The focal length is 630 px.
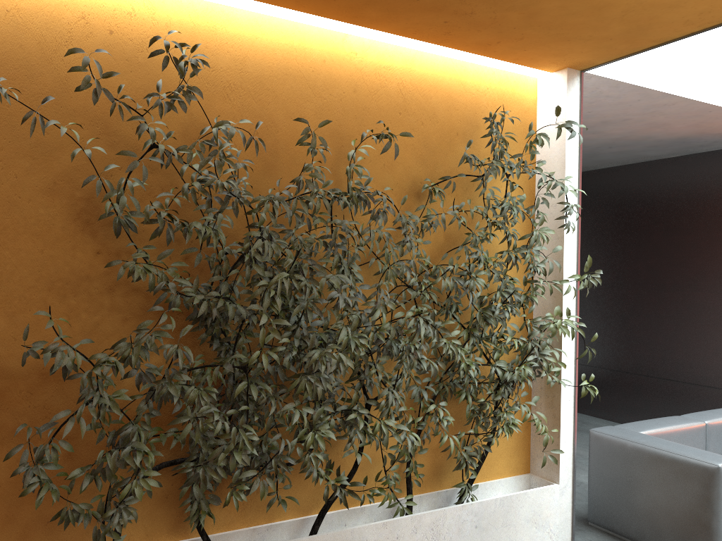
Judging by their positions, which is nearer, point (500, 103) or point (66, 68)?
point (66, 68)

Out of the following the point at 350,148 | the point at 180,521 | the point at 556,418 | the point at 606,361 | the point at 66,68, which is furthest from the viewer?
the point at 606,361

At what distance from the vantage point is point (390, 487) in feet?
10.9

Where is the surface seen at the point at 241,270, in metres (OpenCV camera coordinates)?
(-0.60, 0.00, 3.12)

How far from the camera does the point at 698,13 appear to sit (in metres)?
3.06

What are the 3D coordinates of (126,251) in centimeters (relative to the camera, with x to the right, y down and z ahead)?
(-107, -9, 285)

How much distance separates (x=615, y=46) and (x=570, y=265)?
1297mm

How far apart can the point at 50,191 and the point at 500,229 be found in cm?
237

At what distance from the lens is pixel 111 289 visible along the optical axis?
2.82 m

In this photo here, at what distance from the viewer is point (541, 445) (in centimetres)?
402

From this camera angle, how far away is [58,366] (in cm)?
236

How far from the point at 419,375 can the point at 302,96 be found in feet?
5.23

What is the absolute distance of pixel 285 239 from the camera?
9.83 feet

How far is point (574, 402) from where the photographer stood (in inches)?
155

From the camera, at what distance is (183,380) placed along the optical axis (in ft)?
8.27

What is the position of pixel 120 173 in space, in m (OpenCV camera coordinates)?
(-1.09, -0.44, 2.84)

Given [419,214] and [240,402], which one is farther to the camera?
[419,214]

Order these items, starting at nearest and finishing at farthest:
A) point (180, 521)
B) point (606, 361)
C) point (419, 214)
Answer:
point (180, 521)
point (419, 214)
point (606, 361)

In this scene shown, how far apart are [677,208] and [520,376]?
412 cm

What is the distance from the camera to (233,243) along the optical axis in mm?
2934

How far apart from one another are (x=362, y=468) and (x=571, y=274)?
176 cm

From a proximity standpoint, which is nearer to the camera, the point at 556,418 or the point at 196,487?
the point at 196,487

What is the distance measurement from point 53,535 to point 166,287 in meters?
1.18
